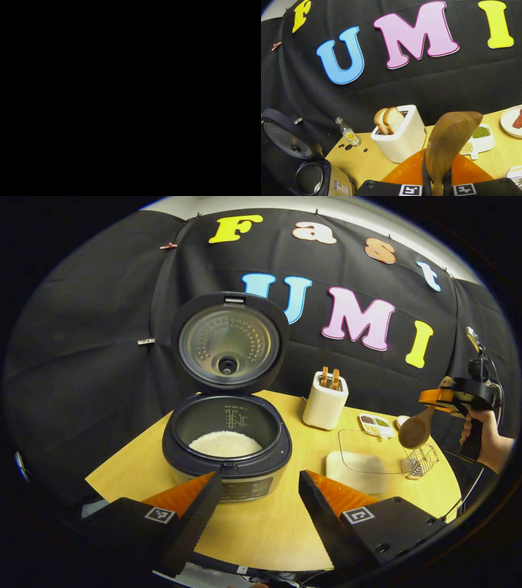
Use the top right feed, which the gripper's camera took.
Prompt: Tell me how far into the scene the surface at (x=513, y=135) sits, measured from the camera.
Response: 0.288 m.

Prompt: depth of the surface at (x=327, y=93) relative to the wooden spoon near (x=449, y=141), how much more
Response: Just about 0.700 m.

Prompt: Tell which is farther away: the surface at (x=493, y=5) or the surface at (x=418, y=172).
Response: The more distant is the surface at (x=493, y=5).

Prompt: Give me the range from the camera to the surface at (x=407, y=102).
Response: Approximately 0.693 m.

Prompt: At what distance from the camera does the surface at (x=360, y=138) appear?
Response: The camera is 0.726 m from the surface at (x=360, y=138).

Prompt: What is the true 3D distance from the wooden spoon near (x=449, y=141) to the surface at (x=364, y=69)?
Response: Best guess: 0.641 m.

Prompt: what is distance of the surface at (x=364, y=69) to the camera
Response: Around 0.661 m.

